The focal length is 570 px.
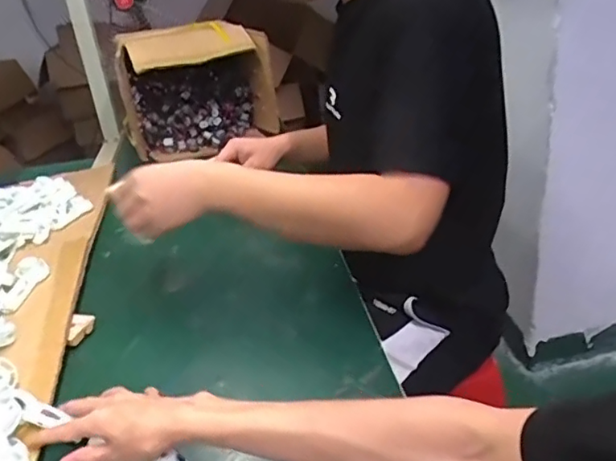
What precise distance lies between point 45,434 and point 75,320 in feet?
0.647

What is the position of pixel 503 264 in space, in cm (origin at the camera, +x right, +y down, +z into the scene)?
(50.8, 8.9, 149.1)

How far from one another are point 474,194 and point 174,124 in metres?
0.649

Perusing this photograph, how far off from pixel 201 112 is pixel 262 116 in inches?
5.74

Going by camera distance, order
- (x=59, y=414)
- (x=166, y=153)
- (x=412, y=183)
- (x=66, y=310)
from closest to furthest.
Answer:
(x=59, y=414) < (x=412, y=183) < (x=66, y=310) < (x=166, y=153)

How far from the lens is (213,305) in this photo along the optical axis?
0.754 m

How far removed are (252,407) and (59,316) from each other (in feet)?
1.151

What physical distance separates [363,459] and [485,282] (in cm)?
56.8

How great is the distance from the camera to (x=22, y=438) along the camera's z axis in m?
0.530

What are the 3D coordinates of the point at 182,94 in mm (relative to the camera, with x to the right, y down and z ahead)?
(-260, -284, 1195)

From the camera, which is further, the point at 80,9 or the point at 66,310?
the point at 80,9

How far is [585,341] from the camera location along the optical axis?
1492 mm

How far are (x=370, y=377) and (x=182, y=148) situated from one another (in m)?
0.769

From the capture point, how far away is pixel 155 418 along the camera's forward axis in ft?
1.547

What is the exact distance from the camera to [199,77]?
1.228m

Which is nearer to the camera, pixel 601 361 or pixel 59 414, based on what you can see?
pixel 59 414

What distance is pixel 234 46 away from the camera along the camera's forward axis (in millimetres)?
1191

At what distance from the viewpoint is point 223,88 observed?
4.200 ft

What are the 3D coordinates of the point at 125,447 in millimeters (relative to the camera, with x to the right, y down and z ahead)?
(-151, 180, 476)

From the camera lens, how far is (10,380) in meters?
0.594

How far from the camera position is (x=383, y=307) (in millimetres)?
888

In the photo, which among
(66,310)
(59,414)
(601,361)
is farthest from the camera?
(601,361)
